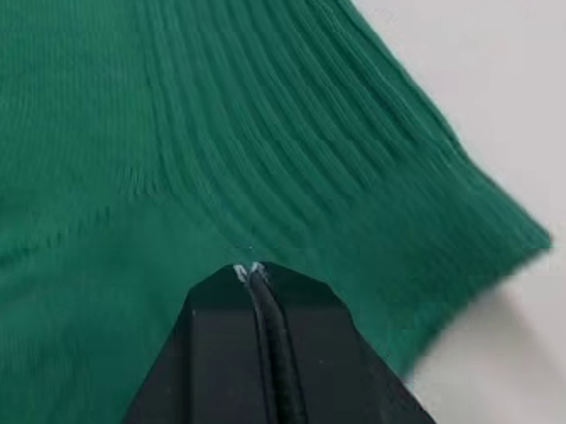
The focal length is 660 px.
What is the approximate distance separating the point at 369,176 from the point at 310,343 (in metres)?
0.045

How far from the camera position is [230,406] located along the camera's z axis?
62mm

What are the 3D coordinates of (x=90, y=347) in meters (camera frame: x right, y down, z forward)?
(-0.027, 0.019, 0.089)

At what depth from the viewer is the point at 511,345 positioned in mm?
107

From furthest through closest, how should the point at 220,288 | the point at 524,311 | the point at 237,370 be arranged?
the point at 524,311, the point at 220,288, the point at 237,370

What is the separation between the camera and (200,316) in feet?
0.244

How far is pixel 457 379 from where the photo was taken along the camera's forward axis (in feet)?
0.338

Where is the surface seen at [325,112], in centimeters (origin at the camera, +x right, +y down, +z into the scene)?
(0.7, -1.7, 11.6)

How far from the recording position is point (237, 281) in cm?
9.1

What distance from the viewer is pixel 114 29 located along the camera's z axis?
0.404ft

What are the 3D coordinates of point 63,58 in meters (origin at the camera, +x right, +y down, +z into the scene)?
(-0.040, -0.028, 0.116)

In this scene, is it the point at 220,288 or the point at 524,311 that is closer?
the point at 220,288

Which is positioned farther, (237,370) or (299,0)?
(299,0)

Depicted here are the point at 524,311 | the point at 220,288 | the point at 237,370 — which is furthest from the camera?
the point at 524,311

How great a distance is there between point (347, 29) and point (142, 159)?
0.045 metres

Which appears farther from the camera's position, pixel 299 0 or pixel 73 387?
pixel 299 0

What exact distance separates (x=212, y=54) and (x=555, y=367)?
0.256ft

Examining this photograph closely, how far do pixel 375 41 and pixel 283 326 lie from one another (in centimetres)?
7.0

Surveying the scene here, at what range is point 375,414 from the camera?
0.211 ft

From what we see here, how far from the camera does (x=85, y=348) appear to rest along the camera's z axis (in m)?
0.089

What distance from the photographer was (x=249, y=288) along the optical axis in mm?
88

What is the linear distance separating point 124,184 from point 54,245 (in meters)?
0.016

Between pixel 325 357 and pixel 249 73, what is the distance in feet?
0.213
